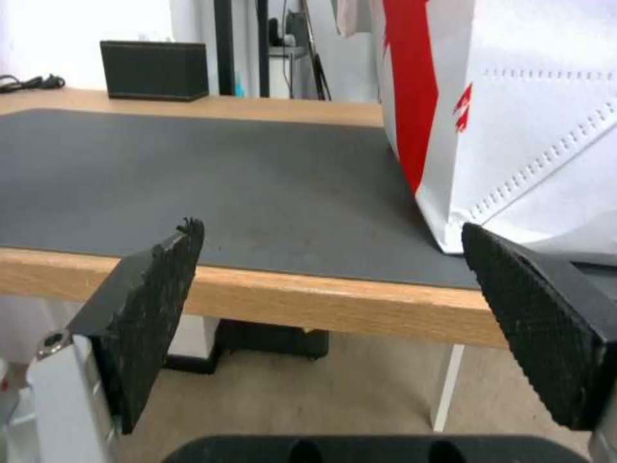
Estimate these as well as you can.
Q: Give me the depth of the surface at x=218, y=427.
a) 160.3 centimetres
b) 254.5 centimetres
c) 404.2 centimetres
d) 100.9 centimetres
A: d) 100.9 centimetres
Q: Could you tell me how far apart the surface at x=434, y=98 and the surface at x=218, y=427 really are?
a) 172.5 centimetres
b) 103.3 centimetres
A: b) 103.3 centimetres
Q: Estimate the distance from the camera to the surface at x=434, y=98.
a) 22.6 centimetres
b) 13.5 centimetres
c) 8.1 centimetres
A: a) 22.6 centimetres
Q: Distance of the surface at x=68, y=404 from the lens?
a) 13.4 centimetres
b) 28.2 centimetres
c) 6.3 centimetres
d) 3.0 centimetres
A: c) 6.3 centimetres
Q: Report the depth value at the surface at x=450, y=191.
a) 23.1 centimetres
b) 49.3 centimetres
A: a) 23.1 centimetres
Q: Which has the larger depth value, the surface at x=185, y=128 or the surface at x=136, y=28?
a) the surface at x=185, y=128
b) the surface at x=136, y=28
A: b) the surface at x=136, y=28
